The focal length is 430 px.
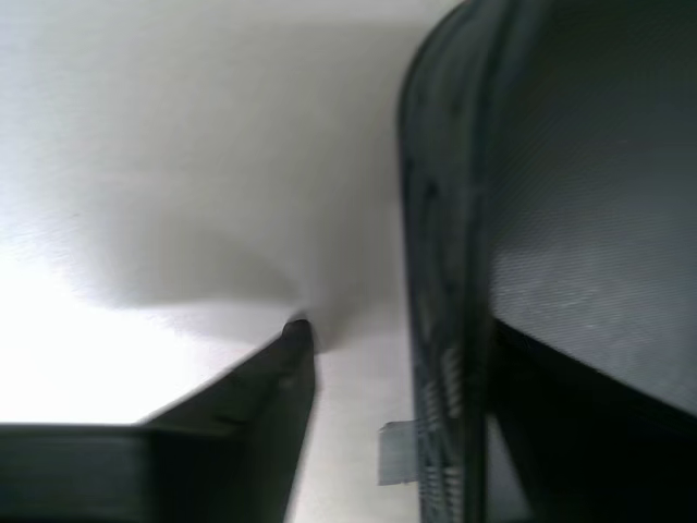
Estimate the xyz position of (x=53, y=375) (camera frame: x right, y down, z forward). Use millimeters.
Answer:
(-70, 25, 98)

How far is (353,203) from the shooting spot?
93 millimetres

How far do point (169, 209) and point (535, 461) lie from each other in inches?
3.35

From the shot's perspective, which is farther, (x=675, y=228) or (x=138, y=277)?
(x=675, y=228)

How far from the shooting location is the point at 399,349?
0.109 m

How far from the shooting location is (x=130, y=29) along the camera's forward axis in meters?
0.075

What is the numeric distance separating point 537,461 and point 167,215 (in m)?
0.085

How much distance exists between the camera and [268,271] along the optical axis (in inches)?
3.74

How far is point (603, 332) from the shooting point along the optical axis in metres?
0.122

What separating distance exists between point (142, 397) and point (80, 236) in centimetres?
4.1

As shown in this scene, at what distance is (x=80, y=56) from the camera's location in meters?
0.075

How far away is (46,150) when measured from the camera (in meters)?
0.080

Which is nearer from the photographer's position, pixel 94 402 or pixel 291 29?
pixel 291 29

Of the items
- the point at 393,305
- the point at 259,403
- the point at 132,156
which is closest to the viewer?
the point at 259,403

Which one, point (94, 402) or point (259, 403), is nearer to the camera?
point (259, 403)

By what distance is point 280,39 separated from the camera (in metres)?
0.078

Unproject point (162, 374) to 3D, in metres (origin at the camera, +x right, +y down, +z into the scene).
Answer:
(-0.046, 0.026, 0.101)

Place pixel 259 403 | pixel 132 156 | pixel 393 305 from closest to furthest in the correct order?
pixel 259 403 → pixel 132 156 → pixel 393 305

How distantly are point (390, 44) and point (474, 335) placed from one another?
0.065m

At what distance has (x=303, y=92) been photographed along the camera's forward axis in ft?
0.271

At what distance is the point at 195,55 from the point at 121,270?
0.046 meters

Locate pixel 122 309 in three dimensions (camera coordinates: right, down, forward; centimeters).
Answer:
(-5.2, 1.0, 9.4)

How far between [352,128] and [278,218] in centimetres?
2.4
